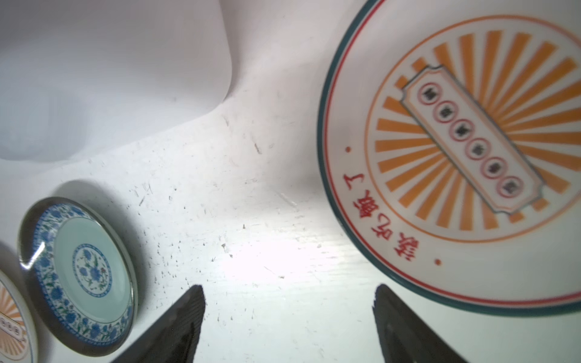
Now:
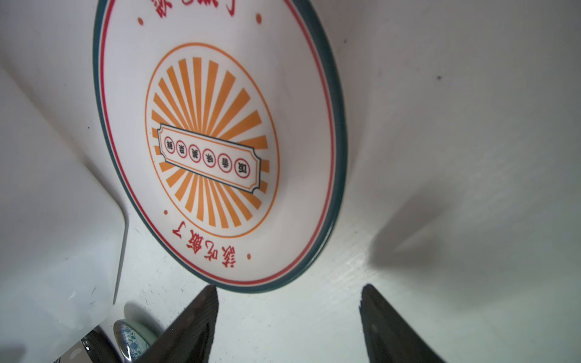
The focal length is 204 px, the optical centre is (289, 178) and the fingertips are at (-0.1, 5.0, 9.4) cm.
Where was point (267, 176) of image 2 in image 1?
[532, 213]
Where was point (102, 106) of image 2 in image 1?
out of view
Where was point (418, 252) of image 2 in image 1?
out of view
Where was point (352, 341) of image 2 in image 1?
out of view
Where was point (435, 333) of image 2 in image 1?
out of view
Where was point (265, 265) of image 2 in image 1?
[455, 281]
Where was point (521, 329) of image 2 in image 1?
out of view
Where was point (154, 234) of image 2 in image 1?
[321, 162]
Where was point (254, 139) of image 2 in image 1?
[554, 176]
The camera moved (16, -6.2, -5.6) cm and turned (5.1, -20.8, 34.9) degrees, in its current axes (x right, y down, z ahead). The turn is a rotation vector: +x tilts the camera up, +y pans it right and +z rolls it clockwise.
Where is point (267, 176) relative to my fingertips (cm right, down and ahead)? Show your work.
Match in image 1: (532, 213)
Lens distortion: small
Without the rotation = (532, 213) rotated by (-5.1, 20.8, -34.9) degrees = (806, -38)
Parallax in x = 806 − 267 = 539 px
Pixels from centre = 806 − 289 = 517 px
Depth = (focal length × move right − pixels from centre × move ahead) ÷ parallax = (204 × 16 − 517 × (-5.6)) ÷ 539 = (3264 − (-2895.2)) ÷ 539 = 6159.2 ÷ 539 = 11.4 cm
Right of the camera = (x − centre x) × depth ÷ focal length = (267 − 289) × 11.4 ÷ 204 = -1.2 cm
Down from the camera = (y − centre y) × depth ÷ focal length = (176 − 178) × 11.4 ÷ 204 = -0.1 cm
From the fingertips = (right, down, depth) − fingertips = (-1.2, -0.1, 11.4) − (-0.1, 5.0, 9.4) = (-1.1, -5.1, 2.0) cm
Between the fingers? no
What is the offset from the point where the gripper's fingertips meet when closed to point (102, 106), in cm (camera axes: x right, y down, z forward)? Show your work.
Match in image 1: out of view, so can't triangulate
Estimated depth ≈ 16.3 cm
Right of the camera ≈ -15.0 cm
Down from the camera ≈ -5.4 cm
From the fingertips = (right, down, depth) − fingertips = (-15.0, -5.4, 16.3) − (-0.1, 5.0, 9.4) = (-14.9, -10.4, 6.9) cm
Between the fingers? no
